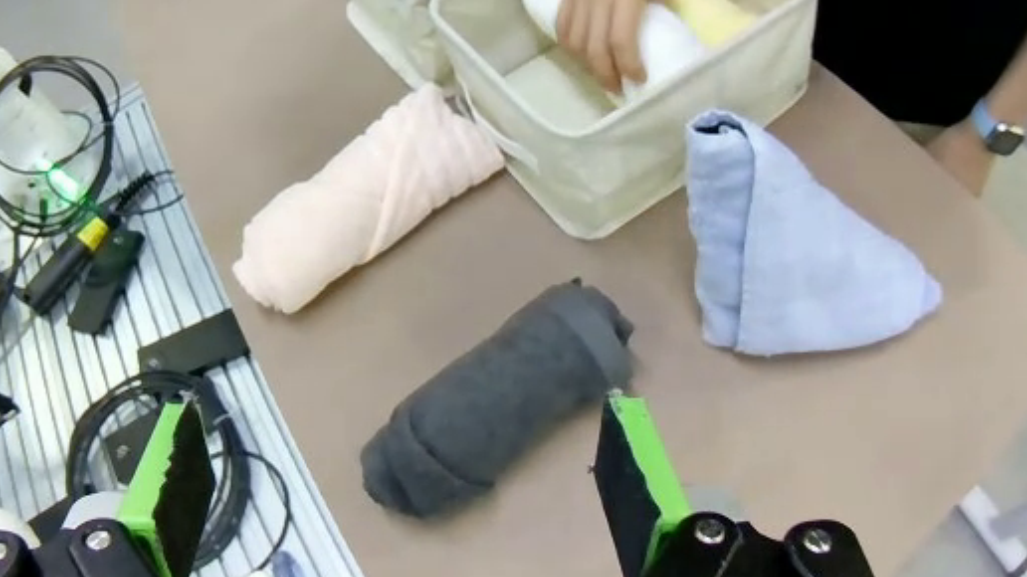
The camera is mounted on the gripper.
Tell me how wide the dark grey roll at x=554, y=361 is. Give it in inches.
3.0 in.
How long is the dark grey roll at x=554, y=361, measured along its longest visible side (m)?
0.211 m.
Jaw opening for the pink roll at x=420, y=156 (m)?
0.088 m.
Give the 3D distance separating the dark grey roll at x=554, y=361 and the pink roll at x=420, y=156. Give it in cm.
22.0 cm.
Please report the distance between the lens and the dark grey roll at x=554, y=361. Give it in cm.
46.2 cm.
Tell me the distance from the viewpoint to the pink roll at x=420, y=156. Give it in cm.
60.4 cm.
